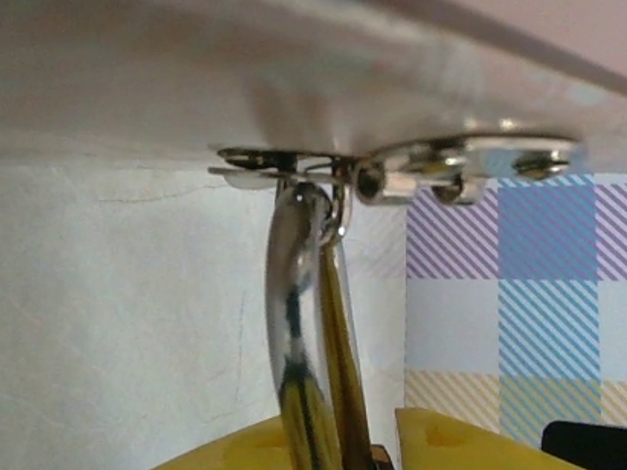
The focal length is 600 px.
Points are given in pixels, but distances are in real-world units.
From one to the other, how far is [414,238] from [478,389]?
0.155 metres

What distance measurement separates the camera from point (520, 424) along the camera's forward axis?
0.542 m

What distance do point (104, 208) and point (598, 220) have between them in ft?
1.572

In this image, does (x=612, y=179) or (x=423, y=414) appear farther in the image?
(x=612, y=179)

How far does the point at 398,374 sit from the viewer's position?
0.502m

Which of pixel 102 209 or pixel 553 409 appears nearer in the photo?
pixel 102 209

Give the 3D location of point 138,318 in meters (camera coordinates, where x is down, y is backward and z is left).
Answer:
(0.026, -0.191, 0.054)

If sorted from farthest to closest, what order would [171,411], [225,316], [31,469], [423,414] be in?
1. [225,316]
2. [171,411]
3. [31,469]
4. [423,414]

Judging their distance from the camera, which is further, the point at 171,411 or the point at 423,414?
the point at 171,411

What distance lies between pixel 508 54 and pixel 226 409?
0.218 metres

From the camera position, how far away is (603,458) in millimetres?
186

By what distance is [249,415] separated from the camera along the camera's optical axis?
0.854ft

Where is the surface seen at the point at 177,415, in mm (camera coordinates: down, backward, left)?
(62, -211, 46)

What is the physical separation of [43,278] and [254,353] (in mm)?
121

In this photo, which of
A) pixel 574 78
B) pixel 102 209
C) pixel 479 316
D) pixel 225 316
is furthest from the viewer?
pixel 479 316

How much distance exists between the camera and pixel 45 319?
157 millimetres

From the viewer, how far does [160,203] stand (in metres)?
0.201

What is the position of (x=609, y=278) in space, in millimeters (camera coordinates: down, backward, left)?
(39, -524, -267)

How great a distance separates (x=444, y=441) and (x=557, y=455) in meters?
0.140

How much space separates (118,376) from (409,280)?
43.6cm

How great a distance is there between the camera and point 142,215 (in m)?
0.193

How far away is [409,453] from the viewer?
74 millimetres

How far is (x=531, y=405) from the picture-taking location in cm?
54.0
